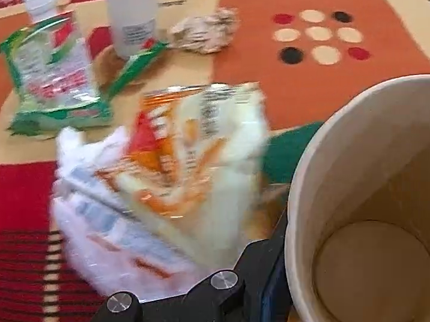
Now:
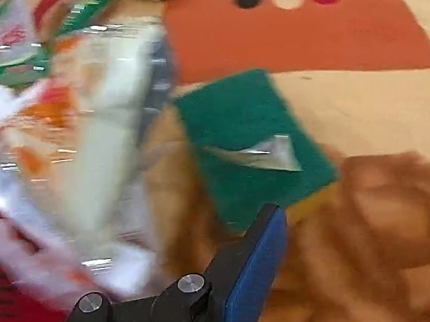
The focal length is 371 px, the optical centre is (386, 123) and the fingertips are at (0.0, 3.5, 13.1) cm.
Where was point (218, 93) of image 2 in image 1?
[283, 145]
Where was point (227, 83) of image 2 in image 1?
[295, 135]
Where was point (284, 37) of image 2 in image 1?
[330, 91]
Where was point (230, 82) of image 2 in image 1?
[298, 134]
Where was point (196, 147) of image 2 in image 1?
[269, 191]
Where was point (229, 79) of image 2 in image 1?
[296, 132]
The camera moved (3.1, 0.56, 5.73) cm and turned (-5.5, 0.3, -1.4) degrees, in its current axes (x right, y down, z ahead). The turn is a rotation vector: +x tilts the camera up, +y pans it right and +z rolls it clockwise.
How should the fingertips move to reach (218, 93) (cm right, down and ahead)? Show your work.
Match in image 1: (283, 145)
Lens distortion: too large to triangulate
Depth ≈ 21.1 cm
Right of the camera ≈ -10.3 cm
Down from the camera ≈ -1.8 cm
From the fingertips = (right, down, depth) − fingertips = (-10.3, -1.8, 21.1) − (0.0, 3.5, 13.1) = (-10.3, -5.3, 8.0) cm
Between the fingers? no
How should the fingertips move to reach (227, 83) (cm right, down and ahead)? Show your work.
Match in image 1: (295, 135)
Lens distortion: too large to triangulate
Depth ≈ 21.8 cm
Right of the camera ≈ -10.0 cm
Down from the camera ≈ -2.5 cm
From the fingertips = (right, down, depth) − fingertips = (-10.0, -2.5, 21.8) − (0.0, 3.5, 13.1) = (-10.0, -6.0, 8.7) cm
Between the fingers? no
